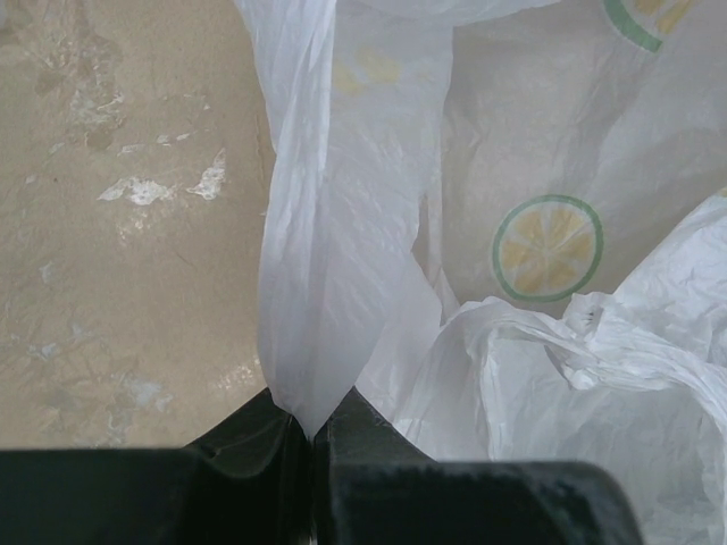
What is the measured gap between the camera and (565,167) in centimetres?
29.0

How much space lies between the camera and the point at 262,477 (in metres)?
0.056

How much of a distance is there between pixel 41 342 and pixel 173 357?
0.076m

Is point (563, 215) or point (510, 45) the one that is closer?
point (510, 45)

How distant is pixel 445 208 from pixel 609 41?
128mm

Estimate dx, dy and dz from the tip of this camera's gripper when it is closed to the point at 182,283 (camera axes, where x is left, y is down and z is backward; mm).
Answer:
(92, -19, -132)

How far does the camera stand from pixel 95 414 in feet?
0.957

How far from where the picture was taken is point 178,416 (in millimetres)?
299

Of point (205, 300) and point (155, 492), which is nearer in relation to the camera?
point (155, 492)

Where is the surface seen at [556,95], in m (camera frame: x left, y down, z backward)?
(-0.109, -0.100, -0.281)

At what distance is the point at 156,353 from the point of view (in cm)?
28.8

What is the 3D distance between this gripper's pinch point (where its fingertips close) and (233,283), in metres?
0.151

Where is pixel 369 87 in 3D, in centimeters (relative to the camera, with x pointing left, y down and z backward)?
(-0.3, -9.2, -24.4)

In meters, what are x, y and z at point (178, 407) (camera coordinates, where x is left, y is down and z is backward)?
(0.115, 0.084, -0.297)

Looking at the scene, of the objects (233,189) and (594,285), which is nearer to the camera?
(233,189)

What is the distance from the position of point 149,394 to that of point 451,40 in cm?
27.0

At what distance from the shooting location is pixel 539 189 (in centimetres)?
29.2

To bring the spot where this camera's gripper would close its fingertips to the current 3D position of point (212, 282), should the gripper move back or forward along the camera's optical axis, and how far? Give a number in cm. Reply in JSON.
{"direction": "forward", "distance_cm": 13.4}

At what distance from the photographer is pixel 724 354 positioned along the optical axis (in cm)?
27.3

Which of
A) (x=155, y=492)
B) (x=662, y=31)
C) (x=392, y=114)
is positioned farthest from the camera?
(x=662, y=31)

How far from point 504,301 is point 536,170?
7.9 cm

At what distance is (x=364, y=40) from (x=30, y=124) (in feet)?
0.593

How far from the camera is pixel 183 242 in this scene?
274 mm

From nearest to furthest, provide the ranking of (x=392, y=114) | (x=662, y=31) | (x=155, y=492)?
(x=155, y=492) → (x=392, y=114) → (x=662, y=31)

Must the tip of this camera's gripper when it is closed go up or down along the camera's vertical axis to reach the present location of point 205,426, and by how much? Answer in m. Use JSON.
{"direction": "down", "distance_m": 0.072}

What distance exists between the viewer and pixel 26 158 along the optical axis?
25.4cm

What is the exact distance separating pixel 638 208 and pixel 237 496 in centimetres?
31.8
